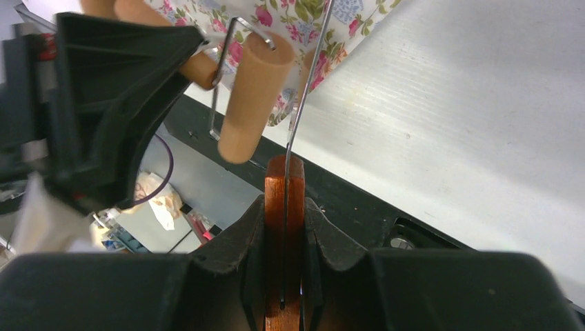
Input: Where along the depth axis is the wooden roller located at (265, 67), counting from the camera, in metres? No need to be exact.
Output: About 0.17 metres from the camera.
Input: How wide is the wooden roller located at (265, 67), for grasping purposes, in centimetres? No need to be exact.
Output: It's about 3 centimetres across.
